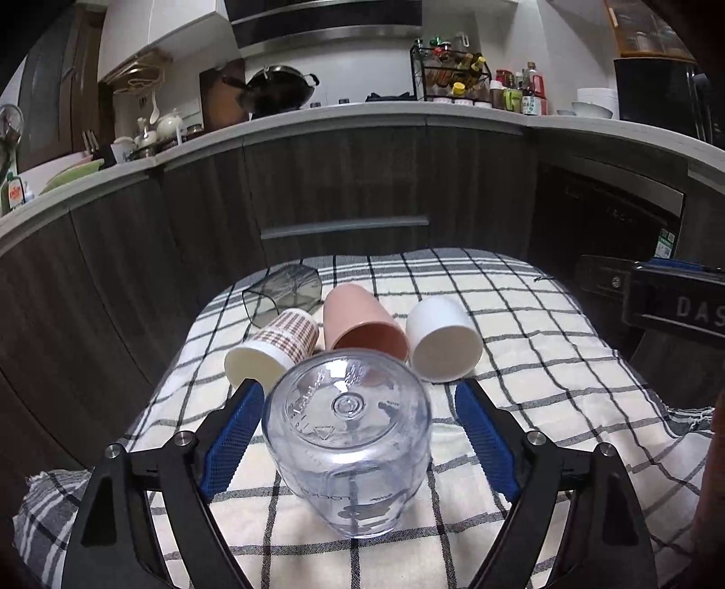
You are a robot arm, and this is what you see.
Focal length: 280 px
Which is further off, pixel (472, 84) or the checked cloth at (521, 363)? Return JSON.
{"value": "pixel (472, 84)"}
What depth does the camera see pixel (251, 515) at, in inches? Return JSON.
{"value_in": 6.0}
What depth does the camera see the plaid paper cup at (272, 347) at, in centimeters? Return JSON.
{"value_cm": 22.1}
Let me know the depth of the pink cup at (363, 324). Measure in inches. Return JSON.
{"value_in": 9.0}
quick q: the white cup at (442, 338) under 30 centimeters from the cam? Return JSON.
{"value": true}
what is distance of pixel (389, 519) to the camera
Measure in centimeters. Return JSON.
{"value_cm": 10.5}
